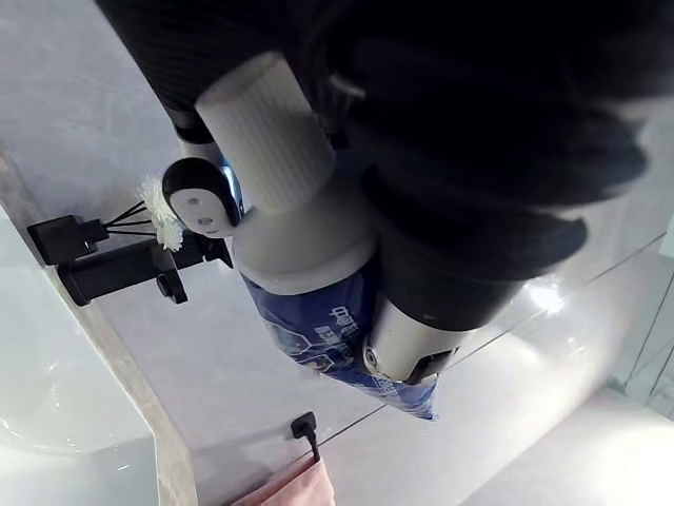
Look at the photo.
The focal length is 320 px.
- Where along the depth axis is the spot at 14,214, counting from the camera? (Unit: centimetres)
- Around 29.6 cm.
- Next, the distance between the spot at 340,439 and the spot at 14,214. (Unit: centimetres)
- The distance is about 73.9 cm.
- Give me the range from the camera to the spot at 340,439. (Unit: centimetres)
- I'd say 77.6 cm.
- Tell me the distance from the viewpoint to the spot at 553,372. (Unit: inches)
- Somewhere near 41.6 in.
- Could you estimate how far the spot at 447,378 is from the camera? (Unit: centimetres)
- That's 81.2 cm.
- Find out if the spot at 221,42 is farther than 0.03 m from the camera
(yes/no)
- yes
